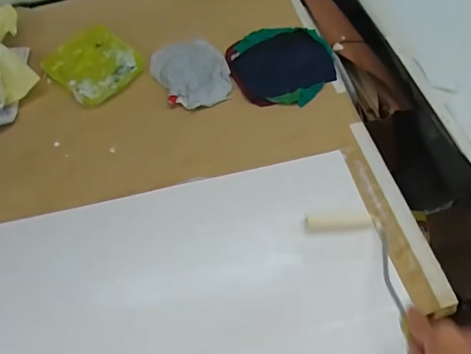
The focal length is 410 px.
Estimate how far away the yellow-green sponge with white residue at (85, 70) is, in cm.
71.6
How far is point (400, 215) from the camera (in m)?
0.606
